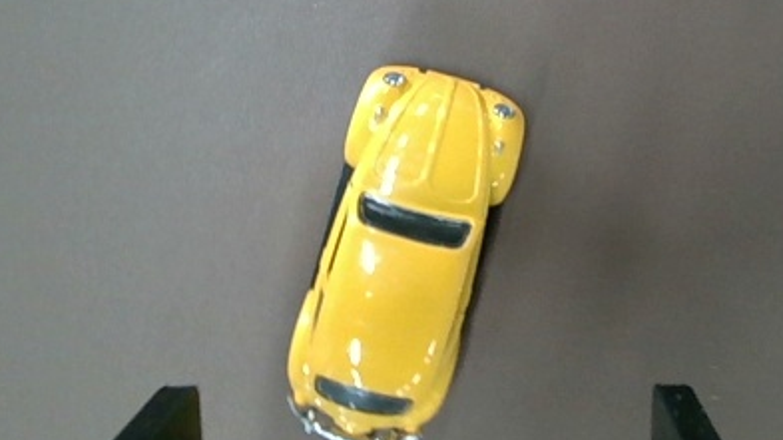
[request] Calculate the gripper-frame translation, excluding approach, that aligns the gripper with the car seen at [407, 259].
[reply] You'd go 7 mm to the left and 21 mm up.
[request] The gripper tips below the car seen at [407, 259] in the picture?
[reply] Yes.
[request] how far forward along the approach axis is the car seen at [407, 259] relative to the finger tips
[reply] The car seen at [407, 259] is 35 mm ahead.
